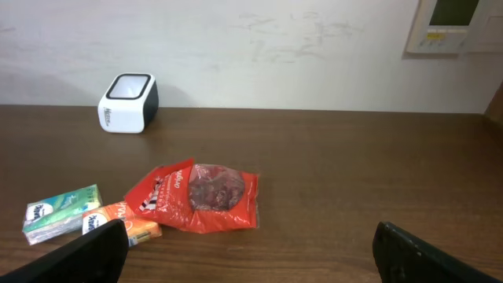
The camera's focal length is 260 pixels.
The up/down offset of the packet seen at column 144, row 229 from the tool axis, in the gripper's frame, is 5.3 inches down.
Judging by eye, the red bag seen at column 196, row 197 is 12.1 inches from the camera.
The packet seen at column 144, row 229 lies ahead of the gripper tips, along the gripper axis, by 5.5 inches.
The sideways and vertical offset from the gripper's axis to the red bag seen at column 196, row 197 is 2.5 inches left and 4.7 inches down.
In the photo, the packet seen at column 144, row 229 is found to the left of the gripper.
